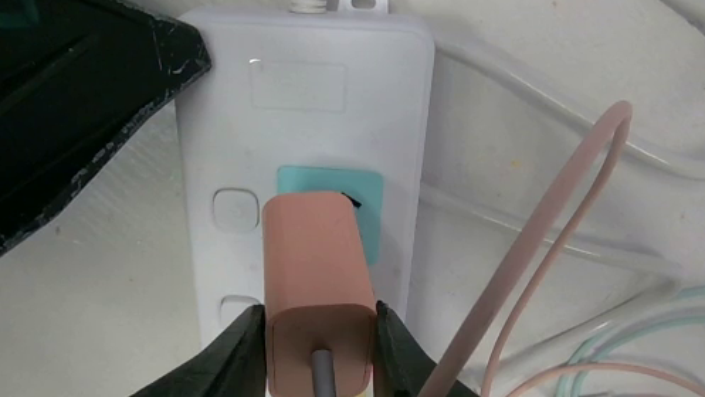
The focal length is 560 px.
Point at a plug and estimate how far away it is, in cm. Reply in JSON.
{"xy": [318, 278], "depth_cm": 14.1}
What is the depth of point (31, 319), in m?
0.250
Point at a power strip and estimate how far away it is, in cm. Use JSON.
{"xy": [302, 82], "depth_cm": 16.2}
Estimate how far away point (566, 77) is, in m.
0.193
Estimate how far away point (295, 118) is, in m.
0.167
